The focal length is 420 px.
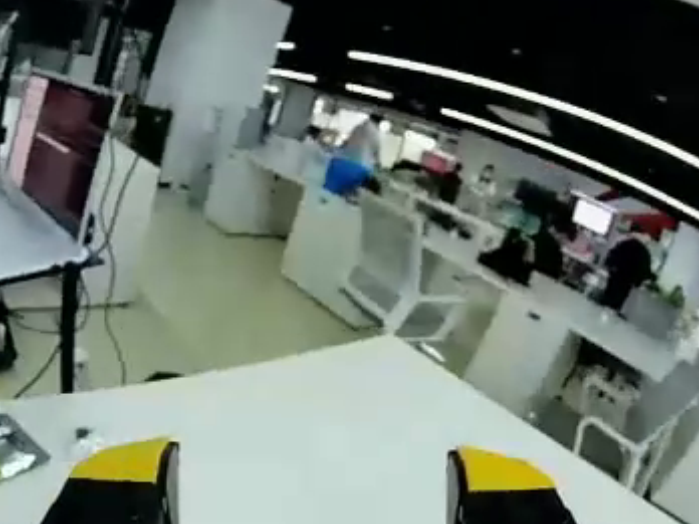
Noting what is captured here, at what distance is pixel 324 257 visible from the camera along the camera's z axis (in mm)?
2819

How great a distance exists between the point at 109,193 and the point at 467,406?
1701 millimetres

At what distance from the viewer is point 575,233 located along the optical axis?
446.2 centimetres

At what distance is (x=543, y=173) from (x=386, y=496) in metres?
4.993

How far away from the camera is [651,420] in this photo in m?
1.325

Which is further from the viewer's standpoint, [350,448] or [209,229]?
[209,229]

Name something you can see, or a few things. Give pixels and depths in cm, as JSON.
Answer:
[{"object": "white table", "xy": [282, 414], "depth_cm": 60.4}]

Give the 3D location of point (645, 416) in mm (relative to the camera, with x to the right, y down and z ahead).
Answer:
(1272, 650, 1399)

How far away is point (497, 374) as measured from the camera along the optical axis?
213.0 cm

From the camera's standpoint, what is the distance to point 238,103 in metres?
4.345

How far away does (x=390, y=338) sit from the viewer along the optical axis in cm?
101.5

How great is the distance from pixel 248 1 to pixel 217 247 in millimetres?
2836

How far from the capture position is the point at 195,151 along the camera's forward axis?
4.247 meters

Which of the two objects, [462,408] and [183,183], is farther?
[183,183]

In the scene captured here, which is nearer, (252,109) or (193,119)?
(252,109)

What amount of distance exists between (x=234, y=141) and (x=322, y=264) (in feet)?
5.394

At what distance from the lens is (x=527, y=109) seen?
15.623 ft

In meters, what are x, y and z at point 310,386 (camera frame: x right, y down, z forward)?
(-0.064, 0.213, 0.702)
